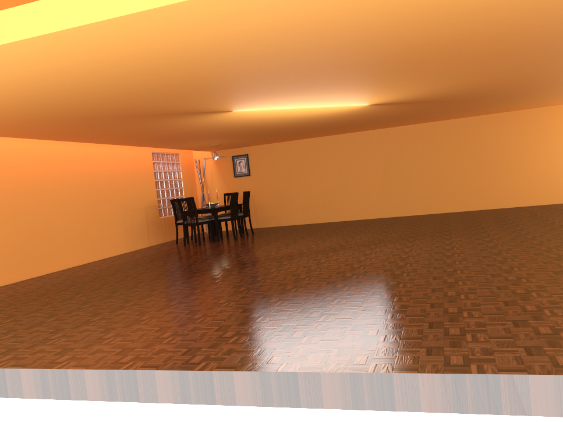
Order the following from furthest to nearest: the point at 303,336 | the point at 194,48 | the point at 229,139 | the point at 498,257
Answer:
the point at 229,139 → the point at 498,257 → the point at 194,48 → the point at 303,336

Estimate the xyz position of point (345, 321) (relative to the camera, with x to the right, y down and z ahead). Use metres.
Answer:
(0.38, 0.65, 3.06)

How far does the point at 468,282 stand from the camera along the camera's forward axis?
12.3ft

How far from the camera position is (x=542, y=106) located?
29.6ft

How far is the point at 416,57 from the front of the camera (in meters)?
4.04

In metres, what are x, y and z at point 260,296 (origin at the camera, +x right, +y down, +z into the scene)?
(-0.16, 0.66, 4.00)

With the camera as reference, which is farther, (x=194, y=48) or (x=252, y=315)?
(x=252, y=315)

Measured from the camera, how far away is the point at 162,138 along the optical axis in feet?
24.9

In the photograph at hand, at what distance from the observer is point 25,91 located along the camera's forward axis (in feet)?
12.3

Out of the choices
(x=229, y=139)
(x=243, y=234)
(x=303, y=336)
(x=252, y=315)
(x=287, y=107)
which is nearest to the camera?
(x=303, y=336)

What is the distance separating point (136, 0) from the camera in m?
2.41

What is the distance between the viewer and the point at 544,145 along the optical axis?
914 centimetres

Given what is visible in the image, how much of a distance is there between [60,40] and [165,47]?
22.9 inches

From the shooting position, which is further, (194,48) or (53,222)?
(53,222)

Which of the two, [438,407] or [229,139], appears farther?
[229,139]

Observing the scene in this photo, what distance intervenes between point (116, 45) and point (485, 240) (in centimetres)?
444

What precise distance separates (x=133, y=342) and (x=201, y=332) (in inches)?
16.0

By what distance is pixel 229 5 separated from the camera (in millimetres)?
2454

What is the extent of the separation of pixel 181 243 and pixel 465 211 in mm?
5211

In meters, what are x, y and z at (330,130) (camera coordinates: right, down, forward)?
(0.87, -1.43, 9.20)

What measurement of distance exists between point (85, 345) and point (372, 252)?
3.41m

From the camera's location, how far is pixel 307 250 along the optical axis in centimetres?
642

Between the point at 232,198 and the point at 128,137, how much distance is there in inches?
89.4
